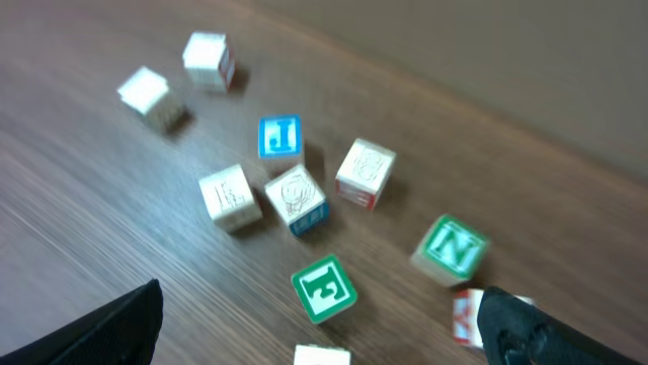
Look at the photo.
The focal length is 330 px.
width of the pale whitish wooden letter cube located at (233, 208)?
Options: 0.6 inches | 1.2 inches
1.2 inches
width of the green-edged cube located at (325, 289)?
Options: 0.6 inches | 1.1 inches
1.1 inches
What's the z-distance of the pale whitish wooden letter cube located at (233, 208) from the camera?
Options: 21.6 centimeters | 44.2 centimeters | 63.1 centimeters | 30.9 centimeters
21.6 centimeters
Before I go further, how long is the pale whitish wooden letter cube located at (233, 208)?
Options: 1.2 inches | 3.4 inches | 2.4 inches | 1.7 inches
1.7 inches
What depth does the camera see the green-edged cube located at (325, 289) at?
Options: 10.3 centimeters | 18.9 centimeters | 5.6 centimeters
18.9 centimeters
